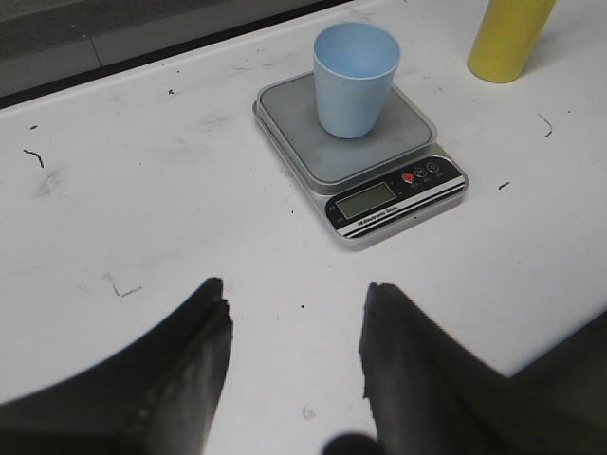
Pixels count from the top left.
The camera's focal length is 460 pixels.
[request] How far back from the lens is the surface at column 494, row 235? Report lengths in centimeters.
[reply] 43.1 centimeters
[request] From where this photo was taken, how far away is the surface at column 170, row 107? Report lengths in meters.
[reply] 0.521 meters
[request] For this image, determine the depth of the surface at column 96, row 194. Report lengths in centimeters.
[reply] 44.8 centimeters
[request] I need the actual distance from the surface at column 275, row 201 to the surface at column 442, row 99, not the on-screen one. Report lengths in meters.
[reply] 0.242 meters
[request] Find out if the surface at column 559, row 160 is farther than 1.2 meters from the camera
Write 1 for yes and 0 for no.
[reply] 0
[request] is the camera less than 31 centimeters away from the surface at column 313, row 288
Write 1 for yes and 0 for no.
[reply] 0
